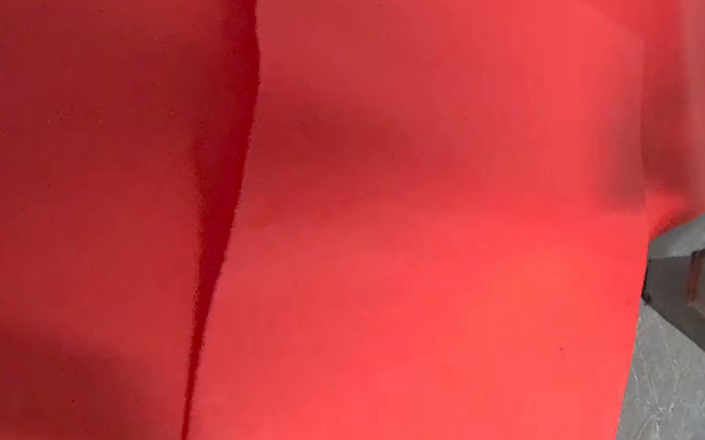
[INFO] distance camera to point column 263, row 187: 12.8cm
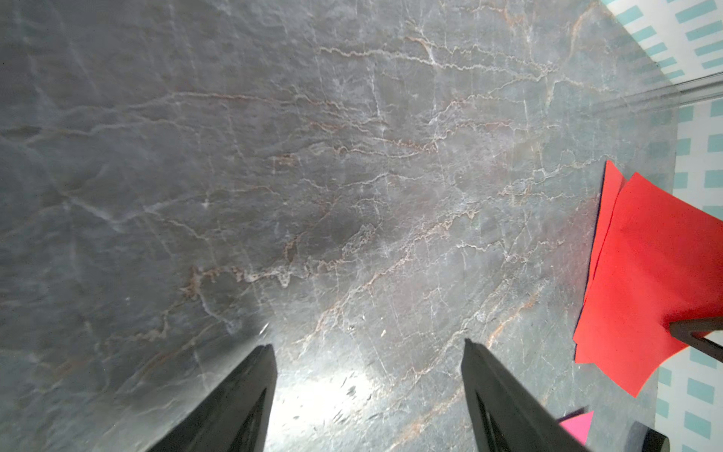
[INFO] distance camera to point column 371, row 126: 12.8cm
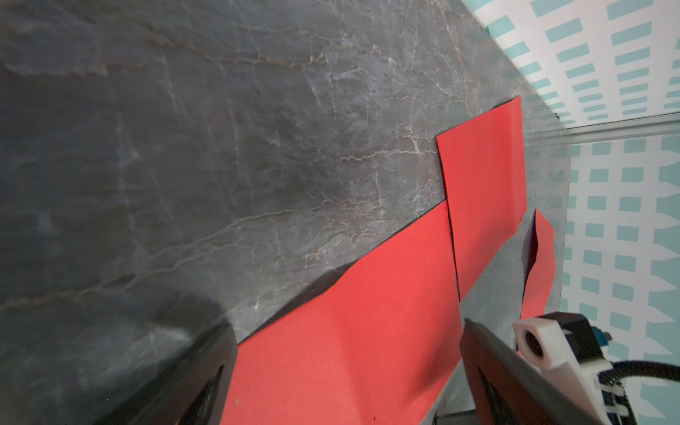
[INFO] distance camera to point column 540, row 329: 19.3cm
